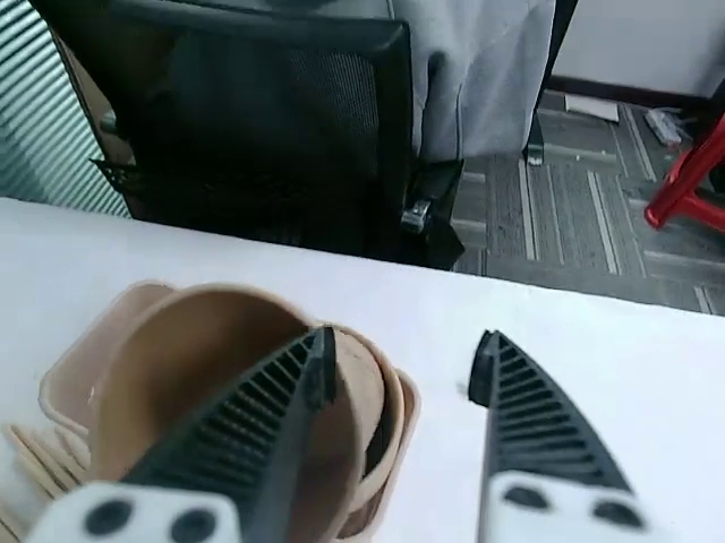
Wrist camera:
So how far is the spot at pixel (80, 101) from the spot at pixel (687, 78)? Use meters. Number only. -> 2.07
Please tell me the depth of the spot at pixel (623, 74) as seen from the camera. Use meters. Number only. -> 2.01
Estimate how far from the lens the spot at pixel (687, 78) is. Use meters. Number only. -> 1.97
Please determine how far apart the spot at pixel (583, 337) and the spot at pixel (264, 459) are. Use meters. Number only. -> 0.40
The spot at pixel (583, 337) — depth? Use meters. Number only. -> 0.44
